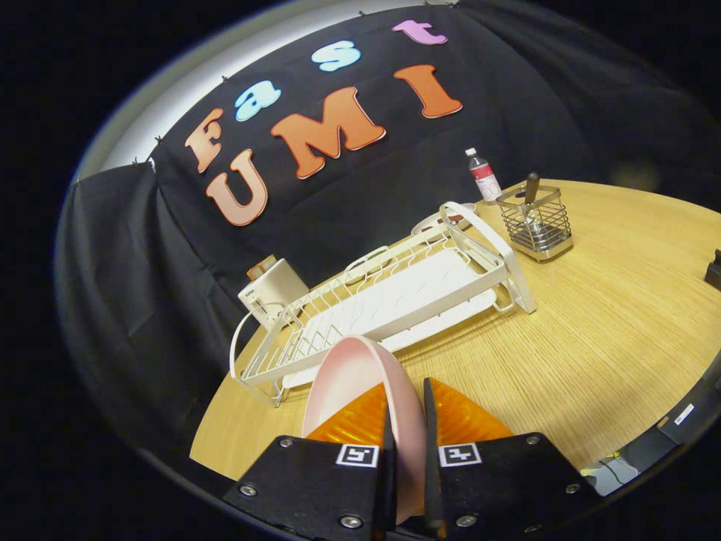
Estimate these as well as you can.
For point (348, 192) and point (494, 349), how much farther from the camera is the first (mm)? 589 mm
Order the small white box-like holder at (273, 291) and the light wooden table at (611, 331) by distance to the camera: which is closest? The light wooden table
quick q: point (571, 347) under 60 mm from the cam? No
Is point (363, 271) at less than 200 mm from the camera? No
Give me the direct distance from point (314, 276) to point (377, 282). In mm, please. 455 mm
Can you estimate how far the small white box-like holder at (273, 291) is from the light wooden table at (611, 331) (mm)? 660 mm
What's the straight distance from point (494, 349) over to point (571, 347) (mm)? 81 mm
